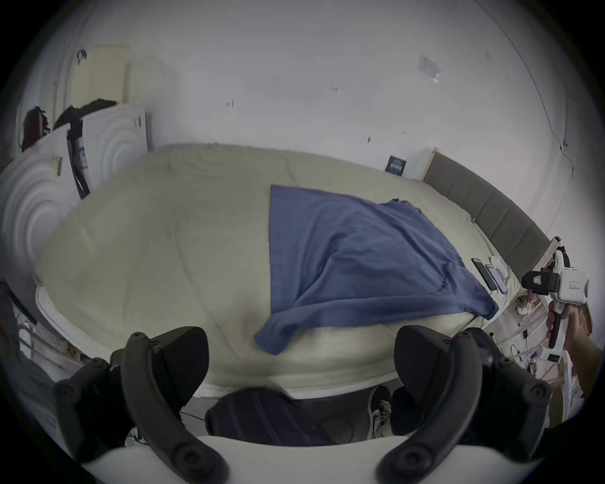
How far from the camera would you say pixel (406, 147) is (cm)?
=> About 113.9 cm.
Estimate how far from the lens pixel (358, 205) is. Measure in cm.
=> Depth: 57.2 cm.
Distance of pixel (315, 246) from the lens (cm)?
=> Maybe 39.1 cm.
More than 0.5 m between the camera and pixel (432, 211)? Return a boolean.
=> True
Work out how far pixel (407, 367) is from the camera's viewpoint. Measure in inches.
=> About 2.5 in from the camera.
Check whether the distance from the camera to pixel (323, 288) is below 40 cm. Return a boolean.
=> True
